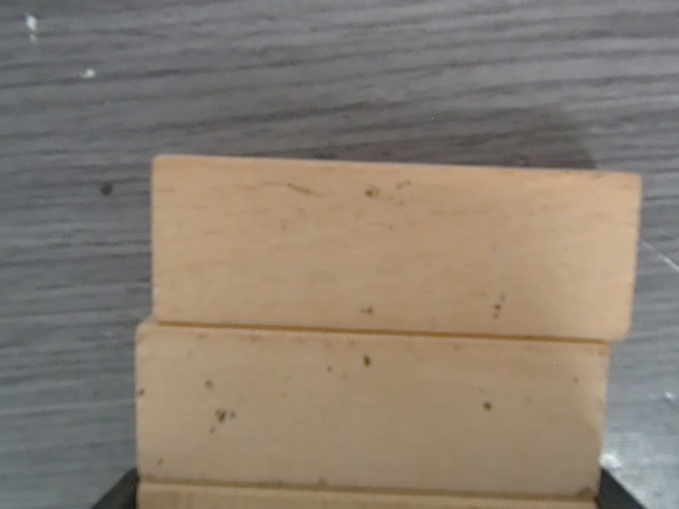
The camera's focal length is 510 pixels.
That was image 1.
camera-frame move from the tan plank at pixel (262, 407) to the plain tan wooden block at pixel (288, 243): 0.4cm right, 2.3cm up and 0.1cm back
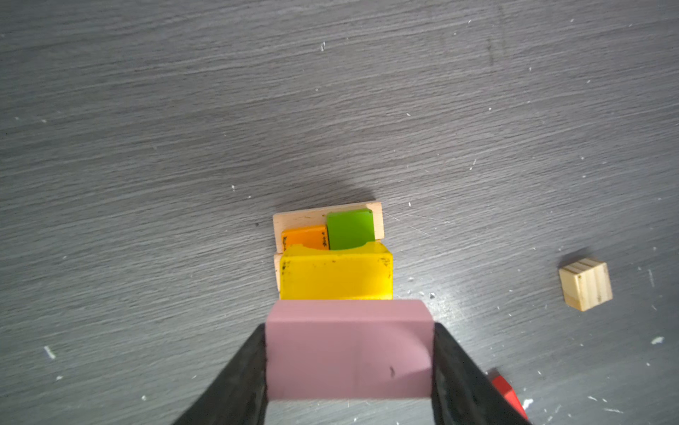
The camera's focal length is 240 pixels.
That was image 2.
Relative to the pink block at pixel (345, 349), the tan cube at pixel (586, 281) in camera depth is farther.
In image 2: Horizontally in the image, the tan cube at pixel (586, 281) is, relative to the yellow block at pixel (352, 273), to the right.
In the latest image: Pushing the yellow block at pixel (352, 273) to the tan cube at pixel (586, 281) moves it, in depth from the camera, farther
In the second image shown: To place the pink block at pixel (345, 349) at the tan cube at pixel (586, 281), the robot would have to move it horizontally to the right in the image.
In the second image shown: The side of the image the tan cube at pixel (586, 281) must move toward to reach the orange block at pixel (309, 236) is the left.
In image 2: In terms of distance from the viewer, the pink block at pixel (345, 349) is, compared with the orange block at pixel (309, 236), closer.
